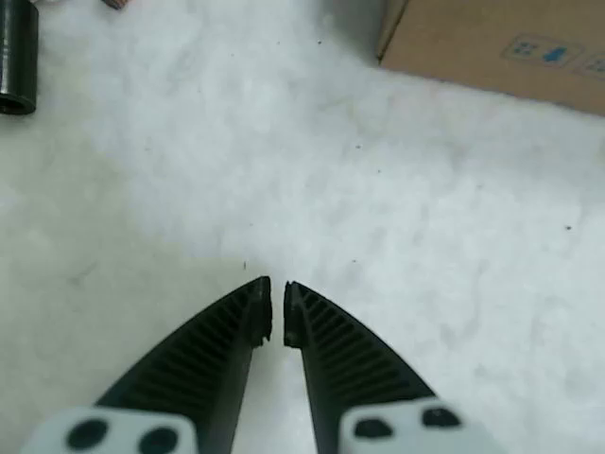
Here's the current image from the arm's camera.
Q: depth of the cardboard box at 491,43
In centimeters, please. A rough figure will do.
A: ~12 cm
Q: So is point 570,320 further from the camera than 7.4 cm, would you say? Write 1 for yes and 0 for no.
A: 1
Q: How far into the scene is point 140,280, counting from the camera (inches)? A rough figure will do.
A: ~5 in
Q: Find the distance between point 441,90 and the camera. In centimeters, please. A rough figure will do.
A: ~14 cm
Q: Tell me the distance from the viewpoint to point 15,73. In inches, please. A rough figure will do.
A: ~5 in
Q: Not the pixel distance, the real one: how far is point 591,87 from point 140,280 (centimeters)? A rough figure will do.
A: ~15 cm
